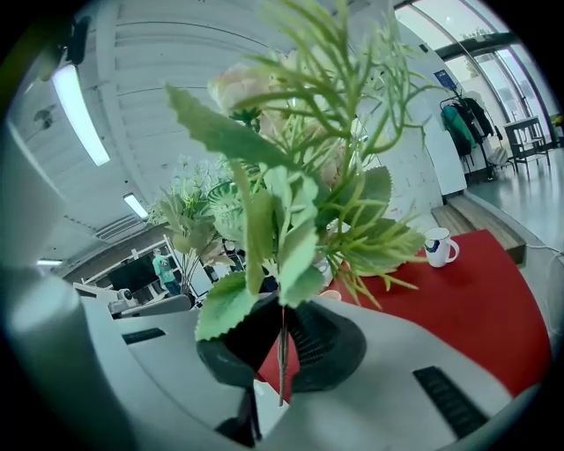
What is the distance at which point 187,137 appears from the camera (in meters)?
1.657
